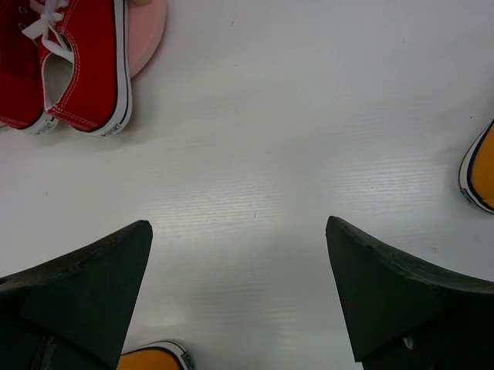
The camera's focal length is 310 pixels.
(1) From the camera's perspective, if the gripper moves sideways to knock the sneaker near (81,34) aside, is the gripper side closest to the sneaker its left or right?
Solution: left
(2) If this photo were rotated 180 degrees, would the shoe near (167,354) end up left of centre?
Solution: no
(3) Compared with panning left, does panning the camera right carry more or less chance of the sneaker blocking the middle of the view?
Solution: less
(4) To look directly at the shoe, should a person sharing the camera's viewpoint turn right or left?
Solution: left
